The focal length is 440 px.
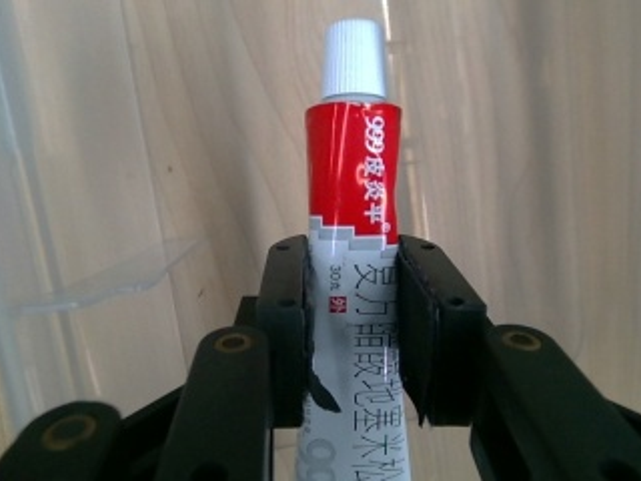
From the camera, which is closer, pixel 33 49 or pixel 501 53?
pixel 33 49

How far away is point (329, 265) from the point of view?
0.10 metres

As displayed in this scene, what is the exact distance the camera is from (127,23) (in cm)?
15.5

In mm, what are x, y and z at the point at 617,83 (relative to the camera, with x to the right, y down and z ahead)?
(127, -67, 187)

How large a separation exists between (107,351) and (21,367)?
0.03 m

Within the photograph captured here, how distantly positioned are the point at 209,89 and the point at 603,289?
190 millimetres

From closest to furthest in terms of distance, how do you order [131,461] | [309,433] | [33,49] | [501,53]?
[131,461]
[309,433]
[33,49]
[501,53]

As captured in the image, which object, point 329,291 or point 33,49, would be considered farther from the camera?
point 33,49

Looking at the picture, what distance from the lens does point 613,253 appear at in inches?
7.71

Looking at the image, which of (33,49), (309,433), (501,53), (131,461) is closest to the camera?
(131,461)

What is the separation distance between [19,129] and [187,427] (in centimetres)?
14.8

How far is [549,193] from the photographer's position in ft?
0.61

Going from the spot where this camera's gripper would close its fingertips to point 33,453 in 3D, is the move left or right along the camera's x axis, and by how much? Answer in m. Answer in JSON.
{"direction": "left", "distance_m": 0.043}

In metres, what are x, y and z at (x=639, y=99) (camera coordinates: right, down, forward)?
(0.139, -0.061, 0.189)

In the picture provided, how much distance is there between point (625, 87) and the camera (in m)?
0.19

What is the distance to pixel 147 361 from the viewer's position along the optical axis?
0.17 m

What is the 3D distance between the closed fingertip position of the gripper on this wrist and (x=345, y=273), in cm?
1.8

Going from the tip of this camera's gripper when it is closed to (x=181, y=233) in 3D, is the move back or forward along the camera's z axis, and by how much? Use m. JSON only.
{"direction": "forward", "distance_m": 0.053}

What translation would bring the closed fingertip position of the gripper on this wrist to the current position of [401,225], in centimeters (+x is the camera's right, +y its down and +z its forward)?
(2.6, -1.5, 6.6)

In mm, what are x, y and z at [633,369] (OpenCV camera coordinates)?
(148, 61, 205)

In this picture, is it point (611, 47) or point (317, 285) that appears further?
point (611, 47)

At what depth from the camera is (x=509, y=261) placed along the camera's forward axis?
7.40 inches

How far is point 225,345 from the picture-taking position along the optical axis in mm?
73

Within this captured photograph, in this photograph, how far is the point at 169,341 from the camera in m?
0.17

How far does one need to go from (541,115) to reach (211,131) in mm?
136

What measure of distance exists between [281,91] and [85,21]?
73 mm

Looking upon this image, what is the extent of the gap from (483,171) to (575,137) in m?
0.04
